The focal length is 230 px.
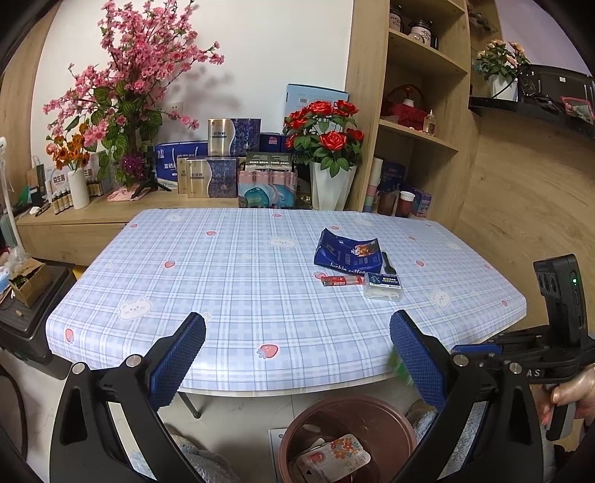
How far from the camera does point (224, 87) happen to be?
837mm

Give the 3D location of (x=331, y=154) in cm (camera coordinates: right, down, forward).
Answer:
(11.7, -30.4, 70.4)

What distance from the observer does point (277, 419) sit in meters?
0.582

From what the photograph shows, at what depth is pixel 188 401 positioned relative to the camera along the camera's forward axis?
0.480m

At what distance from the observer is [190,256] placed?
0.477 meters

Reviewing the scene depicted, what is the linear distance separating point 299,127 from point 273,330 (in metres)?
0.626

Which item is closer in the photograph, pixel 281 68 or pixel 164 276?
pixel 164 276

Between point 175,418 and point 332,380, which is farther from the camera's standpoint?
point 175,418

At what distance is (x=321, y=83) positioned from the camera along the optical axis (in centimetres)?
87.4

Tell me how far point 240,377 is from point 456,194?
1.053 meters

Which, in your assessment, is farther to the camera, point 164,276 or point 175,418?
point 175,418

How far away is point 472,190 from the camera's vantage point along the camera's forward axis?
30.92 inches

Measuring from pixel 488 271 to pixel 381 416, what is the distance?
57.6cm

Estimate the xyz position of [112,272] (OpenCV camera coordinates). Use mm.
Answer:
(-402, 55, 382)

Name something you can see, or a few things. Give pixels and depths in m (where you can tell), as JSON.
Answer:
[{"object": "black spoon", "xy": [385, 259]}, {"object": "clear box", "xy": [383, 286]}, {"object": "blue coffee bag", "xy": [347, 252], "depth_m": 0.537}, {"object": "flowered packet", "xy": [334, 459]}, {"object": "sideboard", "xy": [74, 219]}, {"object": "bin", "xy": [350, 412], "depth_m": 0.403}]

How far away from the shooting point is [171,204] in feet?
2.650

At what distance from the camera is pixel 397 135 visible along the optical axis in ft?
3.285

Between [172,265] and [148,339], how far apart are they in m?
0.197
